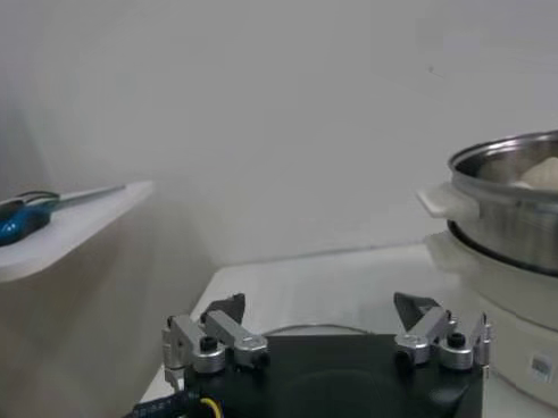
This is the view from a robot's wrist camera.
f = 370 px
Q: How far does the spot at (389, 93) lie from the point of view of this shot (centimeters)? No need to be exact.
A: 65 centimeters.
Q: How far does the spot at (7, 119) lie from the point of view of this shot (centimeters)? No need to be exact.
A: 74 centimeters.
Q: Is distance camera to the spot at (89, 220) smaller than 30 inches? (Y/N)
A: Y.
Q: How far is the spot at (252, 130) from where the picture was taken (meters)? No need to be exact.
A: 0.70 meters.
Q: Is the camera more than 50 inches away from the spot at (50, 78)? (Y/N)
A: N.
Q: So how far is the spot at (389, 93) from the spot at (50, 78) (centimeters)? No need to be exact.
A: 62 centimeters.
